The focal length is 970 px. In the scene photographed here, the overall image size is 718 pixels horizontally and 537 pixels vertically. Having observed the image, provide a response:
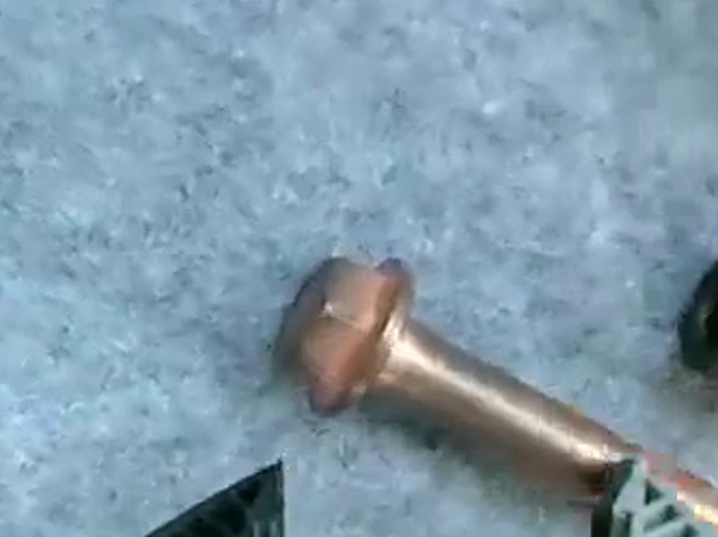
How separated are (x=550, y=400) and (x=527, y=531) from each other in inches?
0.79

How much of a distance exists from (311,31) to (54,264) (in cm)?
4.1

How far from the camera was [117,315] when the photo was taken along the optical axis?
0.118m

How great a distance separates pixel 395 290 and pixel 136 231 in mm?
32

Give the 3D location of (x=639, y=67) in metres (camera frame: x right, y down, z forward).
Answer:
(0.034, -0.024, 0.120)

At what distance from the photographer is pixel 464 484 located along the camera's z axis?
0.127 meters

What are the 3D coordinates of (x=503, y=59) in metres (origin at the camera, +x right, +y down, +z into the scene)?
(0.017, -0.025, 0.119)

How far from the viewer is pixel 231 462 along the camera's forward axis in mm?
122

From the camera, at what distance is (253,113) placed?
0.381 feet

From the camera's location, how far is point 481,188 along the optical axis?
0.396ft

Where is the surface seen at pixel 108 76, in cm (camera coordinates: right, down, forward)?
(-2.9, -2.2, 11.3)

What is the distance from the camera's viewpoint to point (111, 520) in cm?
12.1

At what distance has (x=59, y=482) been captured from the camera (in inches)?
4.71

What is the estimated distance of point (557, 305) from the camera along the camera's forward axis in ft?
0.407

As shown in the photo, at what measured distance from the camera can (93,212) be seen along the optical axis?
11.5cm

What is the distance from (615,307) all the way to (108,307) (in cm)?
6.4
